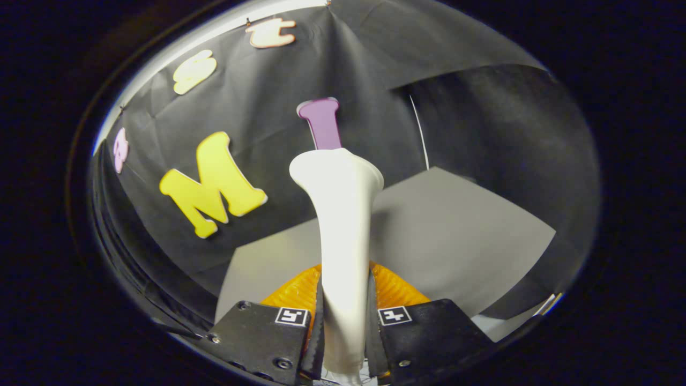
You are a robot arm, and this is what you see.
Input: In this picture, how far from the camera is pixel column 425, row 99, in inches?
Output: It's roughly 16.3in from the lens.
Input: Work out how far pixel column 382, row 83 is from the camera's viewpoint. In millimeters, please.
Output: Around 446mm.
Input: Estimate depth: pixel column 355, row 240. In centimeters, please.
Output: Roughly 12.4cm from the viewpoint.
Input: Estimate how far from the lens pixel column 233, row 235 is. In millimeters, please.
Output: The camera is 531mm from pixel column 233, row 235.
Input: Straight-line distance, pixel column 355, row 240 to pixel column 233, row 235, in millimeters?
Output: Just about 611mm.
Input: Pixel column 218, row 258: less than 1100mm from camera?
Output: yes
